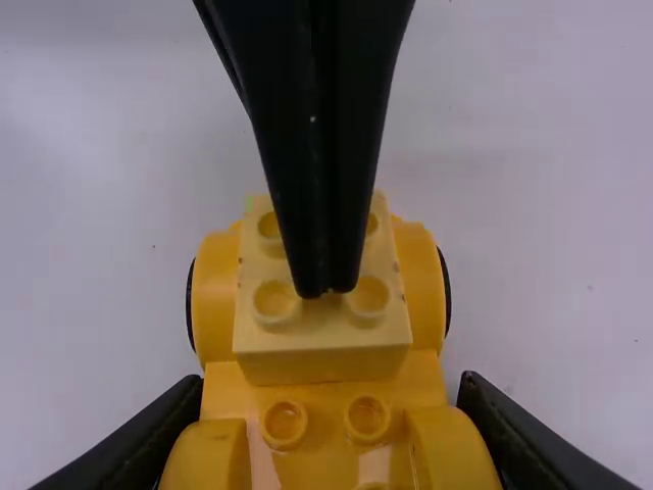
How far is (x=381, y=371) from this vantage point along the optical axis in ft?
0.254

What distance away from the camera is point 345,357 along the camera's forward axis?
0.071 metres

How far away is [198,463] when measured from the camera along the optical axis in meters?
0.066

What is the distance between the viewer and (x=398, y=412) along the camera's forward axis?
0.255 feet

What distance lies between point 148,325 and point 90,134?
9.5 cm

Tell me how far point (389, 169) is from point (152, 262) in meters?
0.088

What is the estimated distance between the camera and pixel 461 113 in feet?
0.548

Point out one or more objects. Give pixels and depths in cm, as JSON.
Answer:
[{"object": "pale yellow block", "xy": [321, 325], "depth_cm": 7.0}]

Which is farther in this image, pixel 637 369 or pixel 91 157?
pixel 91 157

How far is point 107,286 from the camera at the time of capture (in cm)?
12.0

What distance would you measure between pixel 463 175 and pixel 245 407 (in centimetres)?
11.1

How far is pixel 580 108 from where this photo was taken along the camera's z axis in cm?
16.9

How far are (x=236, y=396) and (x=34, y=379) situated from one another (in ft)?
0.207

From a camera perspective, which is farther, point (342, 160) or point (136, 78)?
point (136, 78)

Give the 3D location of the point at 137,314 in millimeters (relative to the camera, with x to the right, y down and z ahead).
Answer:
(-55, 19, 115)

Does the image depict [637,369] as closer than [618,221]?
Yes

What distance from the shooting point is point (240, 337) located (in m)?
0.070

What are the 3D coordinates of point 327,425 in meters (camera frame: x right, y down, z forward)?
(0.000, 0.034, 0.077)
